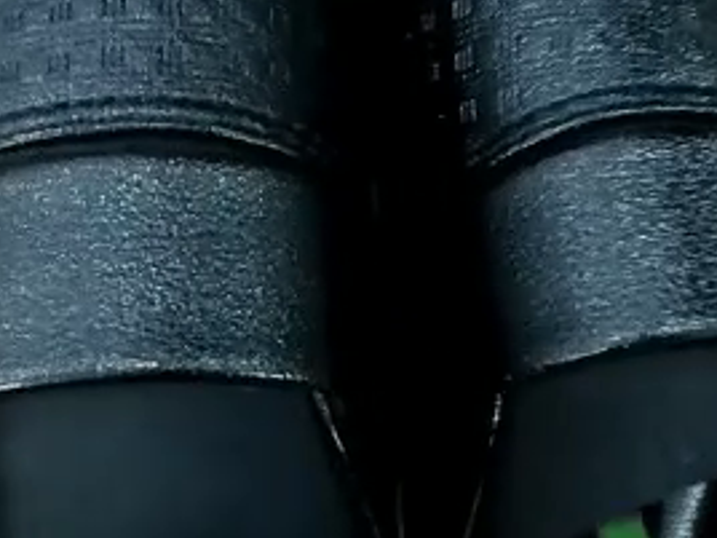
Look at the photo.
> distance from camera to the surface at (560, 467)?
9.5 centimetres from the camera.
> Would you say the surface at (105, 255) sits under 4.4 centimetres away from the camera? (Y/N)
N
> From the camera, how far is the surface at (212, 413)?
Roughly 8.9 centimetres.
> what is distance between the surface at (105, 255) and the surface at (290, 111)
Somewhere around 2.6 centimetres.
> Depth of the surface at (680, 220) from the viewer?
That's 9.7 centimetres.
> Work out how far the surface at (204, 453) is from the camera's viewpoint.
The camera is 8.7 centimetres from the surface at (204, 453).
